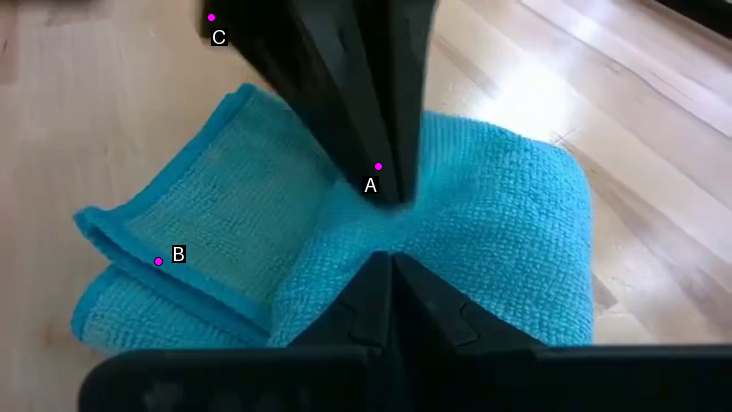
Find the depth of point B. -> About 0.111m.
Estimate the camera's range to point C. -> About 0.114m.
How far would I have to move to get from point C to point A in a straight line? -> About 0.073m.
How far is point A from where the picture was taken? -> About 0.095m.
